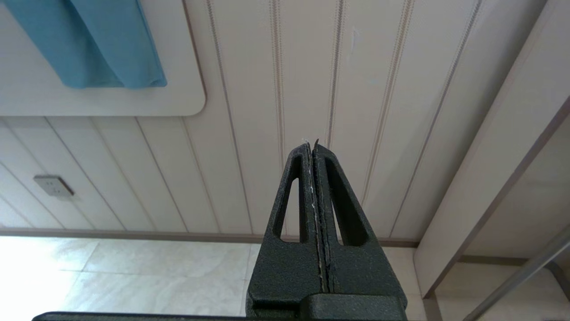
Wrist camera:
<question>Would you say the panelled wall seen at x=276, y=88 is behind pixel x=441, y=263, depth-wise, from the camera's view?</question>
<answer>No</answer>
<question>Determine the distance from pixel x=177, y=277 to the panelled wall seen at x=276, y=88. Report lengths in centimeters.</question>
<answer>71.6 centimeters</answer>
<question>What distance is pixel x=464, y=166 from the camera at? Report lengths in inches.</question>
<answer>27.4 inches</answer>
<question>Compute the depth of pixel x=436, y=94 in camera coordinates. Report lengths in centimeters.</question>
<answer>62.8 centimeters</answer>
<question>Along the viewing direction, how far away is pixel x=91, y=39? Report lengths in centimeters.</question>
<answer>53.5 centimeters</answer>
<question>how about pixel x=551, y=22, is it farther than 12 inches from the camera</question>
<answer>Yes</answer>
